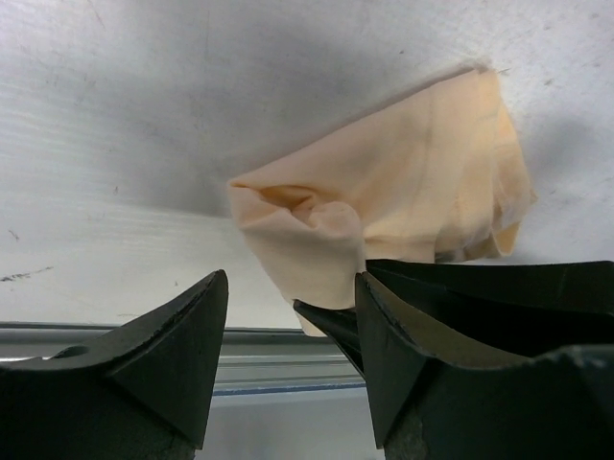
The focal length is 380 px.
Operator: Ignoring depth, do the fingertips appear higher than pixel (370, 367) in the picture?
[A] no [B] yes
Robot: B
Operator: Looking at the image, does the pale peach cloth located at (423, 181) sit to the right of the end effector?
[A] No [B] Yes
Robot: B
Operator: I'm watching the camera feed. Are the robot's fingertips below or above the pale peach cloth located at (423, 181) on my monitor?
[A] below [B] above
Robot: A
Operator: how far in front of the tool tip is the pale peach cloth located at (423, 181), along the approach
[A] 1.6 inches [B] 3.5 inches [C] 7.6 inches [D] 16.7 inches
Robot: A
